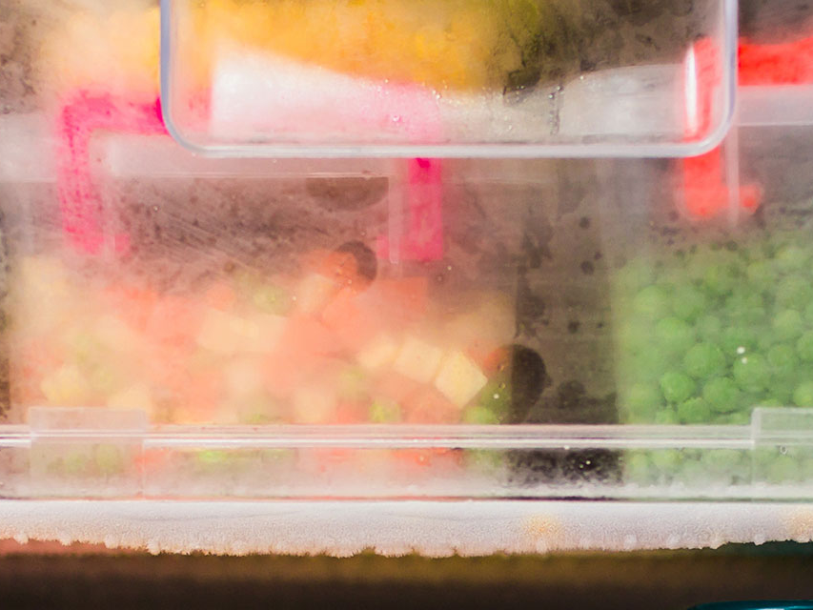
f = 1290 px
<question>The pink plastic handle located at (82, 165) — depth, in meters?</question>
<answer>It's roughly 0.318 m from the lens.</answer>
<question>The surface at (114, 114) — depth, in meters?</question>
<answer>It's roughly 0.317 m from the lens.</answer>
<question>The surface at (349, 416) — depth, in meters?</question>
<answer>It's roughly 0.325 m from the lens.</answer>
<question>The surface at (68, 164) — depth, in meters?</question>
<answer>It's roughly 0.318 m from the lens.</answer>
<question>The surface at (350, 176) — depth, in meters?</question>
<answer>It's roughly 0.318 m from the lens.</answer>
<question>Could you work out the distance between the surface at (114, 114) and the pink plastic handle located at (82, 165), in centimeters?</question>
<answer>Around 1.5 cm.</answer>
